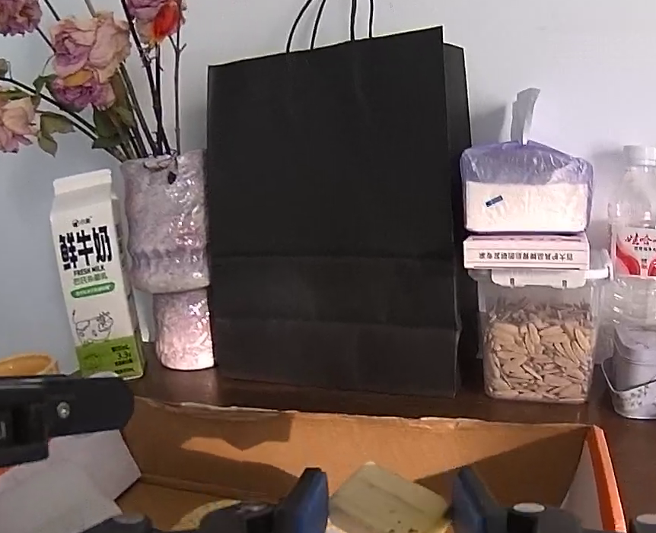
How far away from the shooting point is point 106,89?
1.693ft

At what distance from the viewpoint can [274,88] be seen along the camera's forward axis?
0.529 metres

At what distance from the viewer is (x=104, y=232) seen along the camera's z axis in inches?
22.79

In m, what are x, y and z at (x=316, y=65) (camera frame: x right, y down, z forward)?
(-0.013, -0.189, 0.508)

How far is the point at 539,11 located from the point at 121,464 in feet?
1.795

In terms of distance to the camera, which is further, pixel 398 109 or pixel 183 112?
pixel 183 112

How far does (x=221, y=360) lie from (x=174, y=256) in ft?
0.396

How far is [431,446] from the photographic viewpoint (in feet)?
0.987

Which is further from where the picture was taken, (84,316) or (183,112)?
(183,112)

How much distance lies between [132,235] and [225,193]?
12.3cm

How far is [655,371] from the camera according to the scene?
394 mm

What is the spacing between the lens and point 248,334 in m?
0.573

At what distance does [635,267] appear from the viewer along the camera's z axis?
46.3cm

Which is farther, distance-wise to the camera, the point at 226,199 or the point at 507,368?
the point at 226,199

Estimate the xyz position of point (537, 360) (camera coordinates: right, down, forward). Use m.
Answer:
(0.176, 0.077, 0.451)

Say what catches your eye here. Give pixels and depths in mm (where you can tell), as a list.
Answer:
- box (605,470): 221 mm
- yellow block (389,513)

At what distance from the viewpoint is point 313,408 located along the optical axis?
501 millimetres

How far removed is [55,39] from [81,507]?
0.450 metres
